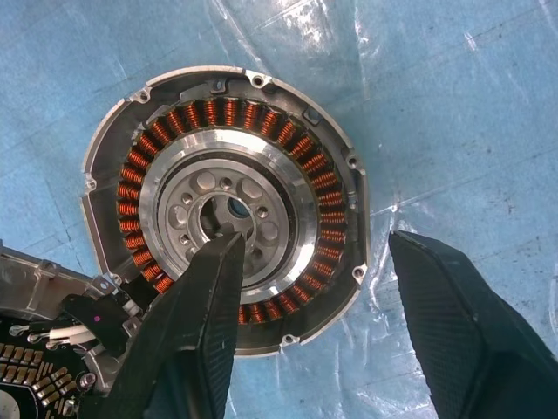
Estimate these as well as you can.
How far does the camera sit from the motor housing at column 229, row 205? Round it. Write numbers in words.
Answer:
twelve centimetres
From where this photo was taken, how far away is the spot at pixel column 321, row 168? Round it. Write numbers in words.
Answer:
eleven centimetres
Is the distance from the camera to the spot at pixel column 291, row 298 greater than the distance to the spot at pixel column 13, row 210? Answer yes or no.
Answer:
no
Which is the more faraway one, the spot at pixel column 162, row 334 or the spot at pixel column 532, row 239?
Answer:
the spot at pixel column 532, row 239
Distance of the spot at pixel column 299, row 285 from the lens? Round it. Write numbers in words.
Answer:
twelve centimetres
What's the depth of the spot at pixel column 276, row 90 in this frame? Round it. Write numbers in words.
Answer:
eleven centimetres
